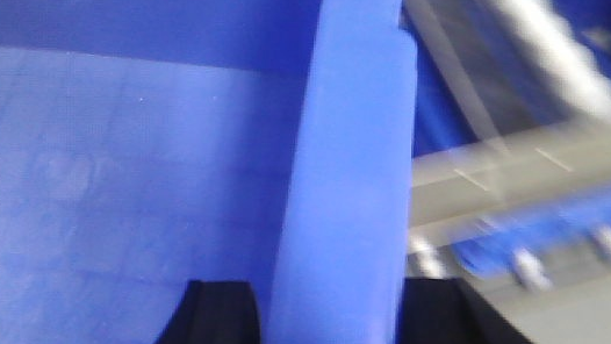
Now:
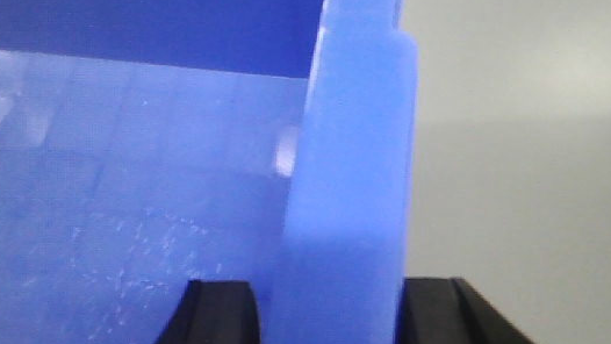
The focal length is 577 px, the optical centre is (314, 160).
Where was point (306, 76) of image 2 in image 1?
[305, 72]
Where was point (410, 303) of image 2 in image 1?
[410, 305]
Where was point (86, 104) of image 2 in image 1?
[84, 100]
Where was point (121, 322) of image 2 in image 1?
[119, 320]
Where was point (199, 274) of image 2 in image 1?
[199, 275]
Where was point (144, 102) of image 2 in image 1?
[142, 99]
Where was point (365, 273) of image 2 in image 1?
[364, 275]
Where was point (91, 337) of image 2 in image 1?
[89, 336]
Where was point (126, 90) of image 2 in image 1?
[124, 86]
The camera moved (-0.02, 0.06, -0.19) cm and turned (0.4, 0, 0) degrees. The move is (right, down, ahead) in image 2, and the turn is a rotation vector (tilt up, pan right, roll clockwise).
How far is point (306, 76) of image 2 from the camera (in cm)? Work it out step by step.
In image 1: (305, 72)
Lens distortion: small
With the camera's turn undone = (305, 72) rotated by (-0.4, 0, 0) degrees = (305, 76)
Parallax in x = 305 − 306 = -1 px, too small to triangulate
Estimated depth ≈ 31.7 cm
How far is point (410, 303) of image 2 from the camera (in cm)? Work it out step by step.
In image 1: (410, 305)
Lens distortion: small
With the camera's turn undone = (410, 305) rotated by (-0.4, 0, 0) degrees = (410, 309)
Parallax in y = 309 − 303 = 6 px, too small to triangulate
Estimated depth ≈ 10.3 cm
